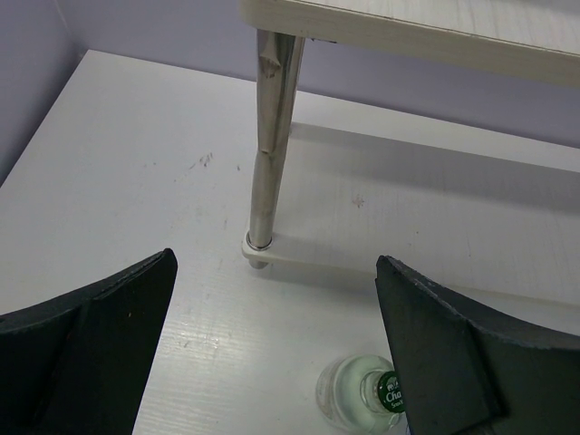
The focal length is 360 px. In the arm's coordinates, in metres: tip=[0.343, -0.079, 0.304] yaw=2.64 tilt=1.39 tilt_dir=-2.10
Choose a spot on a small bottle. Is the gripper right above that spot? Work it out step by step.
Small bottle: at (359, 399)
Going straight down, the gripper lands at: (248, 357)
Gap right in the picture ≈ 0.084 m
Gap up in the picture ≈ -0.045 m
Picture right, in the arm's axes = (cos(yaw), sin(yaw)) = (cos(2.64), sin(2.64)) = (-0.877, 0.481)
Picture up, in the arm's axes = (-sin(yaw), cos(yaw)) = (-0.481, -0.877)
Move = gap right · picture right + gap up · picture up = 0.084 · (-0.877, 0.481) + (-0.045) · (-0.481, -0.877) = (-0.052, 0.080) m
Target = tip + move = (0.343, -0.079) + (-0.052, 0.080) = (0.291, 0.001) m
Length of the move = √((-0.052)² + 0.080²) = 0.095 m
Lined up (within 0.02 m)? 0.095 ≥ 0.02, so no
